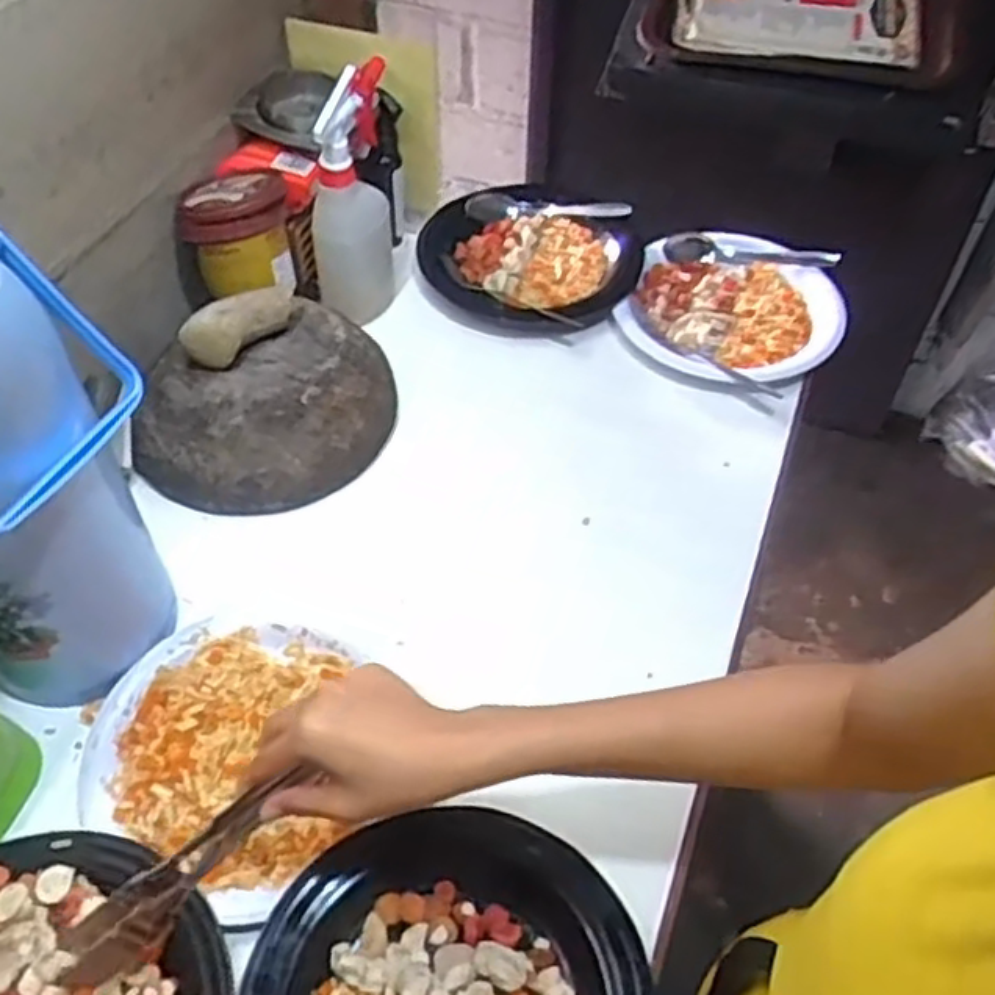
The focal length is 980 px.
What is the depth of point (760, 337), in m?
0.931
